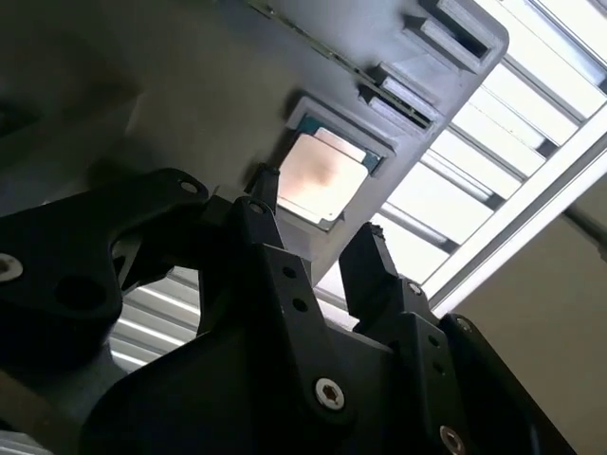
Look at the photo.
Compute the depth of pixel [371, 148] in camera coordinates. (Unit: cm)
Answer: Estimated at 19.4 cm.
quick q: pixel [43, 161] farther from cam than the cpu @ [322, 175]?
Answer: no
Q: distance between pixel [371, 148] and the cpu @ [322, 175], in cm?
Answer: approx 2.9 cm
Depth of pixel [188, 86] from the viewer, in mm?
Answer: The camera is 186 mm from pixel [188, 86].
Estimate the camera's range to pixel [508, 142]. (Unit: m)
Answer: 0.211 m from the camera.
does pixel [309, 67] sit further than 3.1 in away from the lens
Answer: yes
